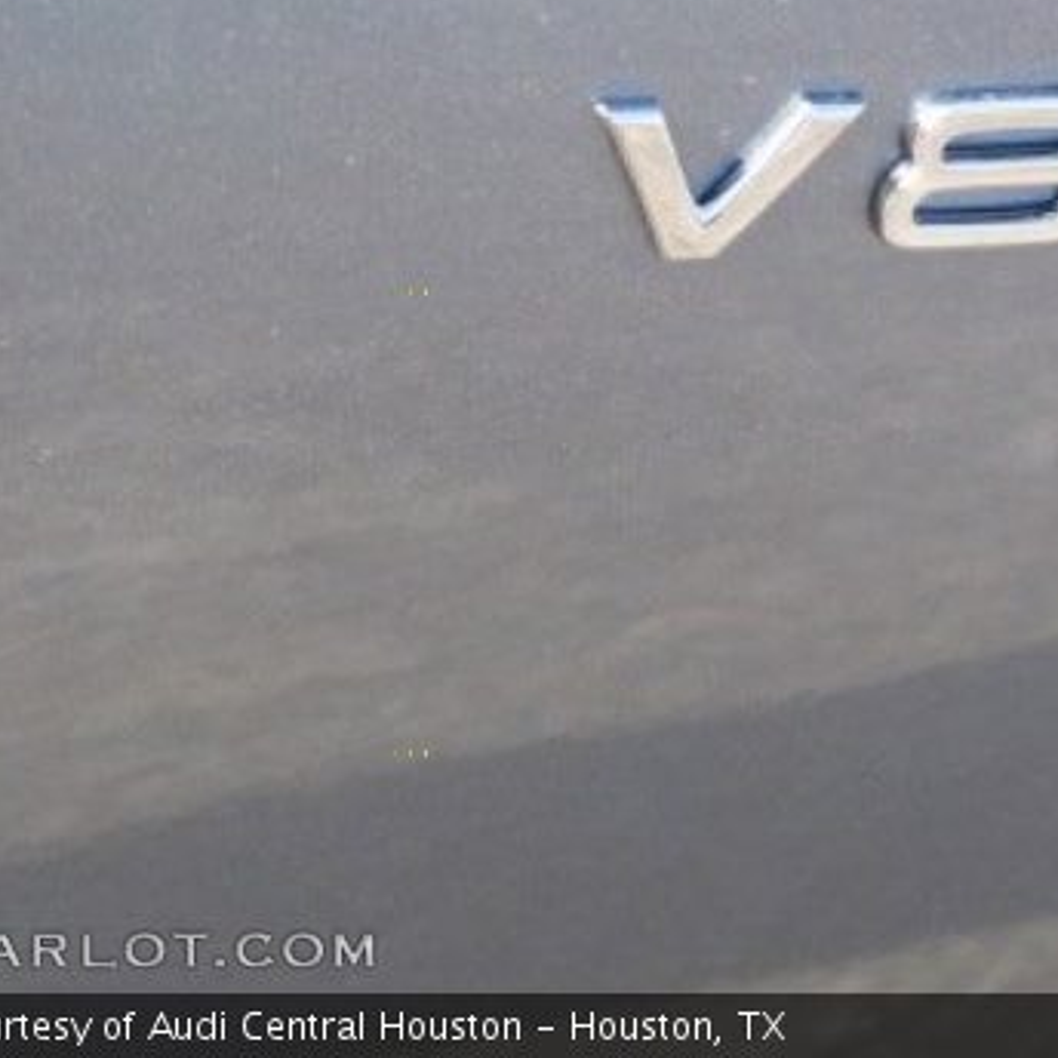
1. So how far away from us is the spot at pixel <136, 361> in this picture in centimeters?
64.4
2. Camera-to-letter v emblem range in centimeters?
64.7
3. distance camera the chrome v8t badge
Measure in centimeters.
65.4
